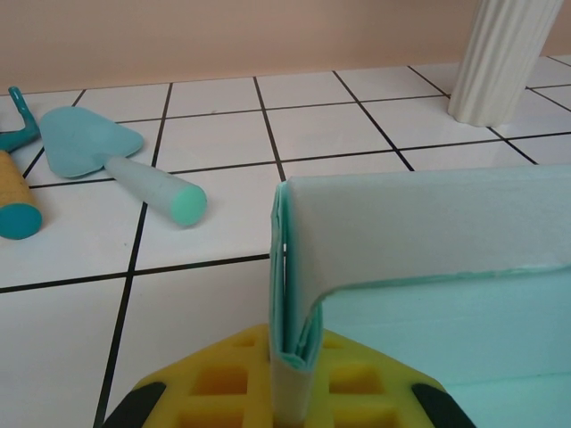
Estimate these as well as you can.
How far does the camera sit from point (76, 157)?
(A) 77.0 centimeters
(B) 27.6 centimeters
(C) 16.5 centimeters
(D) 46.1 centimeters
B
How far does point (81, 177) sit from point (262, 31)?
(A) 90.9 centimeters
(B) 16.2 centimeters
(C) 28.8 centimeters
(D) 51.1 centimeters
C
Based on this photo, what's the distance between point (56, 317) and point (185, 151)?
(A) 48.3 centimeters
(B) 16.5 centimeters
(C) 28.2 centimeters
B
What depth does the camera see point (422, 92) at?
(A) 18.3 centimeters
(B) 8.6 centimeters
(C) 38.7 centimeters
C
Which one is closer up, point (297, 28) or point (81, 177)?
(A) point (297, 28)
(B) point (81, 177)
B
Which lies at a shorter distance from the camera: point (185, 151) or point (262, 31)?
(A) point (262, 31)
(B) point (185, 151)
B
